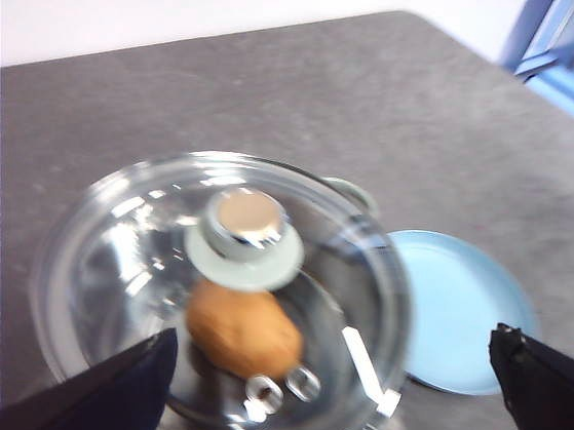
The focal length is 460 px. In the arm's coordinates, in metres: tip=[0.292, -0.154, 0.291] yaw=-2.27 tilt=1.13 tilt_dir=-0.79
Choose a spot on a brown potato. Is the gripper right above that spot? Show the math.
Brown potato: pixel (243, 329)
Where the gripper would land: below the picture
Error right in the picture ≈ -0.033 m
Error up in the picture ≈ 0.116 m
Picture right, in the arm's axes = (cos(yaw), sin(yaw)) = (cos(-2.27), sin(-2.27)) = (-0.644, -0.765)
Picture up, in the arm's axes = (-sin(yaw), cos(yaw)) = (0.765, -0.644)
Move = error right × picture right + error up × picture up = -0.033 × (-0.644, -0.765) + 0.116 × (0.765, -0.644) = (0.110, -0.049) m
New position = tip + move = (0.292, -0.154) + (0.110, -0.049) = (0.402, -0.203) m
Distance to move = √(0.110² + (-0.049)²) = 0.120 m
Lined up (within 0.02 m)? 0.120 ≥ 0.02, so no
